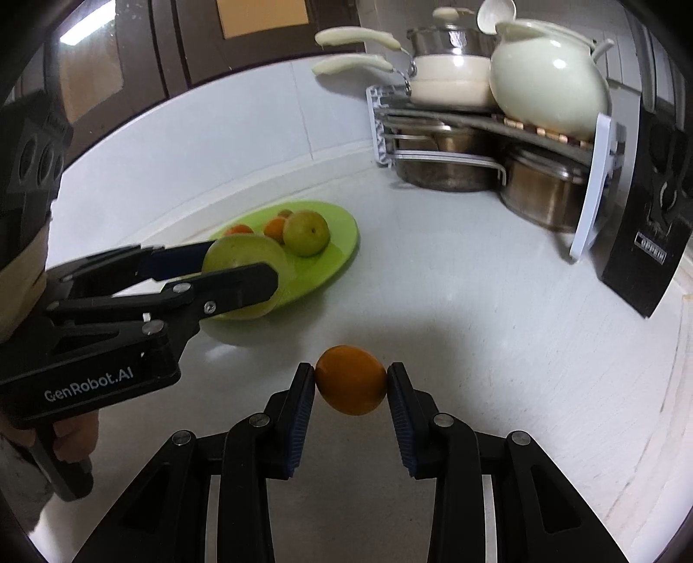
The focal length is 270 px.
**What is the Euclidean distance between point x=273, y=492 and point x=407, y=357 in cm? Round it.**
approximately 13 cm

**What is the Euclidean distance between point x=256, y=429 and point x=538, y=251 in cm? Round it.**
approximately 31 cm

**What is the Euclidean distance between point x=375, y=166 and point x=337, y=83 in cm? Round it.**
approximately 19 cm

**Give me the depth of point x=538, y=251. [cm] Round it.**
approximately 24 cm

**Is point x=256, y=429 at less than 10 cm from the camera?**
yes

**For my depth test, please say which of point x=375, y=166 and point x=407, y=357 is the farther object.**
point x=375, y=166

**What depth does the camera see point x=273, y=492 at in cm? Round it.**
approximately 12 cm

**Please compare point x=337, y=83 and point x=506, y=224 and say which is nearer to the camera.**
point x=506, y=224

